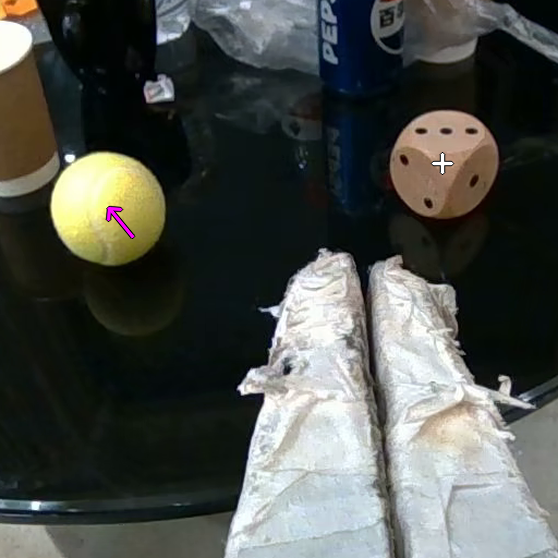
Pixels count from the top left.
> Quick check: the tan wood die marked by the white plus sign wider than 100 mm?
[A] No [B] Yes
A
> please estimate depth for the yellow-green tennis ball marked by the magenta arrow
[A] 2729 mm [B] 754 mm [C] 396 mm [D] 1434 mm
C
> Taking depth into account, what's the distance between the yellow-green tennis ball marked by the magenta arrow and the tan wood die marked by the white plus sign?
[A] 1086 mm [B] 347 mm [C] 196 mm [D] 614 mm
C
